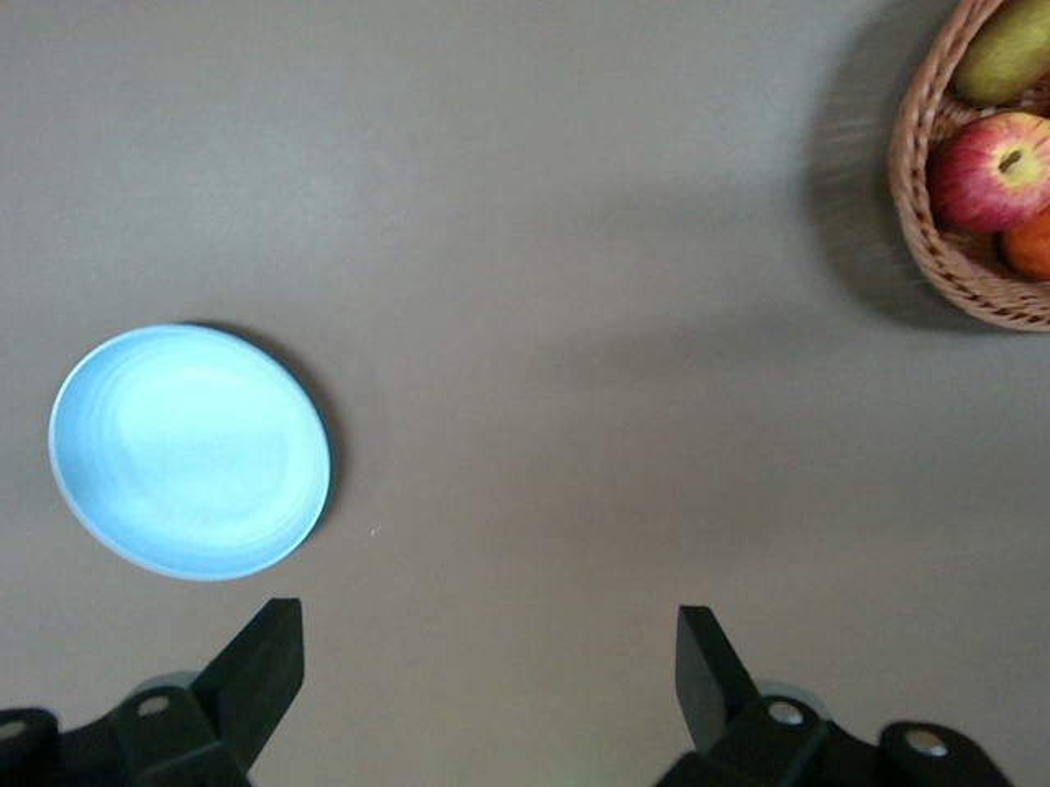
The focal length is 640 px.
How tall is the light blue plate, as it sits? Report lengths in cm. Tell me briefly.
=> The light blue plate stands 2.2 cm high.
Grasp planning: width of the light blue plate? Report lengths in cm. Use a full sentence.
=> The physical width of the light blue plate comes out to 19.8 cm.
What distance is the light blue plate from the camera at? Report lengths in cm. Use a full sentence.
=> The range from the camera to the light blue plate is 47.9 cm.
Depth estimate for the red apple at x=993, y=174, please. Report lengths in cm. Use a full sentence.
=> The scene depth at the red apple at x=993, y=174 is 38.4 cm.
